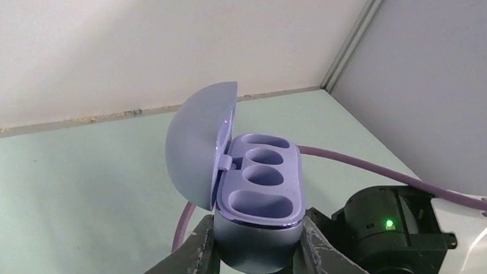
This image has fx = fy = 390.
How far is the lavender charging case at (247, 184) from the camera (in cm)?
13.1
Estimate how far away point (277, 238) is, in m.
0.113
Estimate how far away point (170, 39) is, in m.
0.635
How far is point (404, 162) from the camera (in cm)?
97.1
